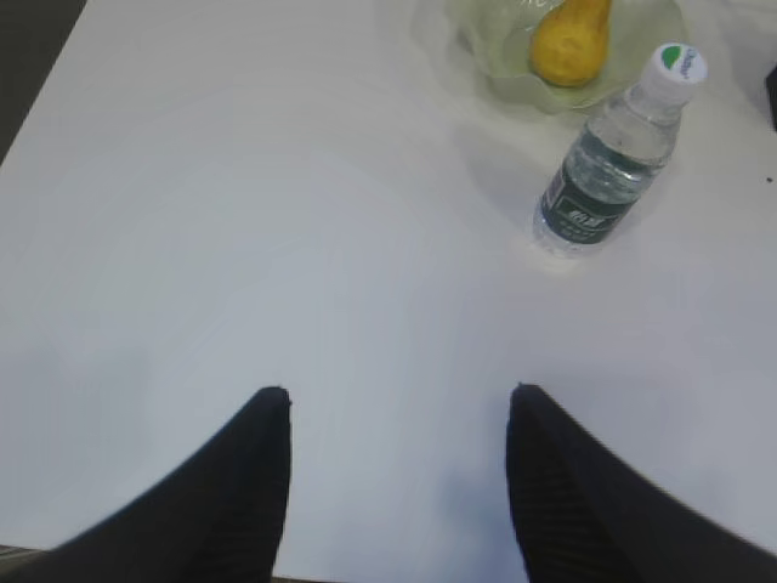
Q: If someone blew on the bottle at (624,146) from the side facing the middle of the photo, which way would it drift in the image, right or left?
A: right
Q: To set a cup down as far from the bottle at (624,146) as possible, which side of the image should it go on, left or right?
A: left
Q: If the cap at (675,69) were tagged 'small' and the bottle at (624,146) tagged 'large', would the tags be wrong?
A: no
